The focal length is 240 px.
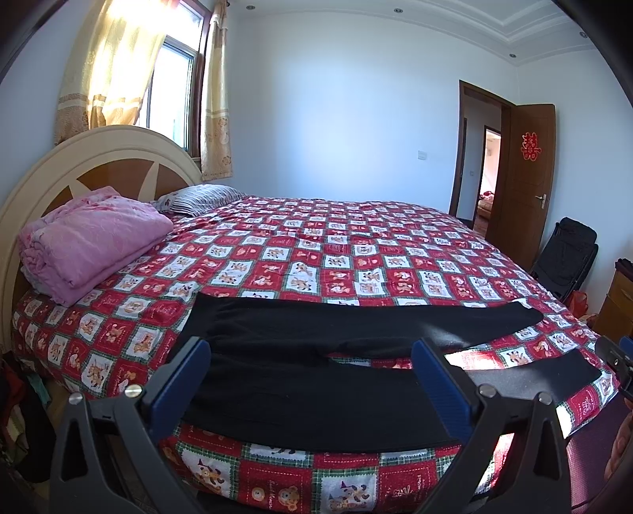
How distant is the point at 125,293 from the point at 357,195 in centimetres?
234.3

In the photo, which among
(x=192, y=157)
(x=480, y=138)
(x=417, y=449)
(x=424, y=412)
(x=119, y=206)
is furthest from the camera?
(x=480, y=138)

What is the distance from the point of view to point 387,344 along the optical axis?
0.390 metres

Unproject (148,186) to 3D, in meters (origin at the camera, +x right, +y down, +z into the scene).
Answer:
(-0.934, -0.486, 1.129)

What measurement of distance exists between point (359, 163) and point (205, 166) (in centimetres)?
150.3

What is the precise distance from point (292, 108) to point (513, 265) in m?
2.329

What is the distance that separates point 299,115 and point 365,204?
4.364 feet

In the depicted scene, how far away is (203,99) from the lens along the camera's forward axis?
146.3 cm

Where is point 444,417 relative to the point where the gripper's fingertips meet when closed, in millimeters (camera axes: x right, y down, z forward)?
(56, 26, -57)

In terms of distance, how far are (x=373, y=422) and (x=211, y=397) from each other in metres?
0.229

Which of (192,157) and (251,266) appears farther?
(192,157)

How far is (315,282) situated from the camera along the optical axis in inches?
24.25

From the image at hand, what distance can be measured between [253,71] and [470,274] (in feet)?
8.746

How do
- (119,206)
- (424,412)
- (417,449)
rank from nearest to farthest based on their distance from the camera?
(417,449), (424,412), (119,206)

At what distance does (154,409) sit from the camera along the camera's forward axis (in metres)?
0.062

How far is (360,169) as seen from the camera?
2317 mm

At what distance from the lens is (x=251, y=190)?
2.487 m

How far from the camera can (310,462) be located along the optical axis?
23.6 centimetres

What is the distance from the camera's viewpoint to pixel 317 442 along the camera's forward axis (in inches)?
10.02

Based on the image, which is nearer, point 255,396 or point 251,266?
point 255,396

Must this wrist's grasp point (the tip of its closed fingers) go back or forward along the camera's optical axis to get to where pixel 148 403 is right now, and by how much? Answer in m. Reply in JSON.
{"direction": "back", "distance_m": 0.069}

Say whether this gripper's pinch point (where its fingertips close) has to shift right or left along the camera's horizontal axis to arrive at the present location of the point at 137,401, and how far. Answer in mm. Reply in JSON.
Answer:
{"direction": "left", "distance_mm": 61}

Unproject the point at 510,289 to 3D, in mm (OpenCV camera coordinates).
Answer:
(667, 66, 590)

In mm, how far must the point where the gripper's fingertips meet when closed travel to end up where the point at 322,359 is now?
255

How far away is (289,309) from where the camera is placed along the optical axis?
1.558ft

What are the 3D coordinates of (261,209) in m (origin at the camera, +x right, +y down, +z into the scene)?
(-0.267, -0.336, 1.314)

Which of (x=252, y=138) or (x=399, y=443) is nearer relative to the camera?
(x=399, y=443)
